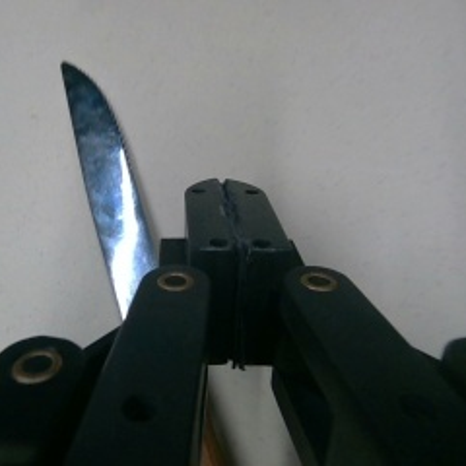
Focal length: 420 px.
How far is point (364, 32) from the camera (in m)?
0.128
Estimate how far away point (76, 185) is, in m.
0.132
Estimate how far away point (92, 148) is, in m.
0.134
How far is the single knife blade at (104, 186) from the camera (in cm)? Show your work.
Physical span ≈ 1.5 cm
Edge pixels: (87, 191), (133, 178)
Apparent span = √((133 - 87)² + (191 - 178)²) = 48 px
Depth = focal length × physical span / apparent span = 420 × 1.5 / 48 = 13.1 cm
